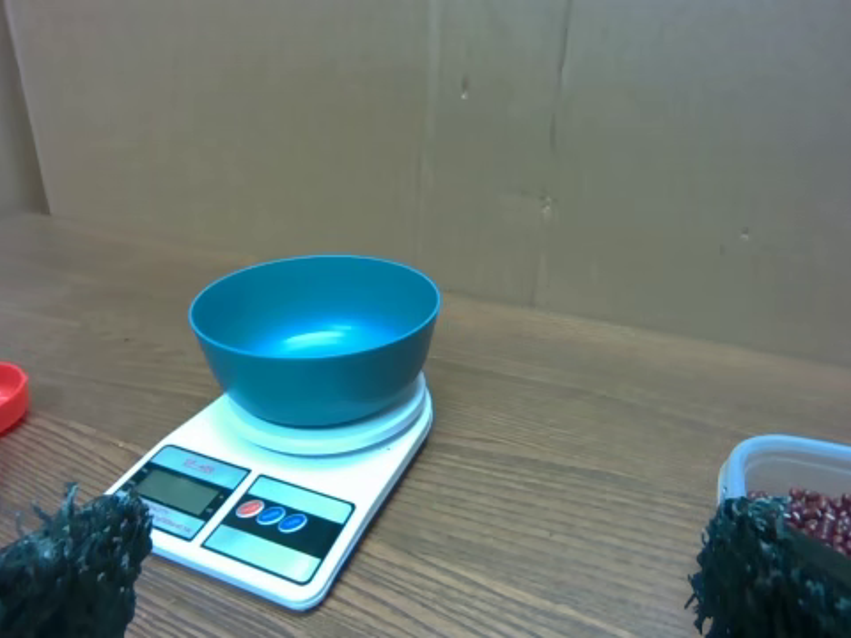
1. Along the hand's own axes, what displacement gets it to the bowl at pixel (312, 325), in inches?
Left: 3.9 inches, then down: 5.2 inches, then forward: 14.0 inches
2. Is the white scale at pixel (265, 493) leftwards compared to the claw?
Yes
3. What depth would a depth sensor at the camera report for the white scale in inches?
13.4 inches
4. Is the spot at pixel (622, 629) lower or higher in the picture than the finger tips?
Lower
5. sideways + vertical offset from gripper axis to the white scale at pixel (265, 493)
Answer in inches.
Left: 3.9 inches, then down: 6.5 inches
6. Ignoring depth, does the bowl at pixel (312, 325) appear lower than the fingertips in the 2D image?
No
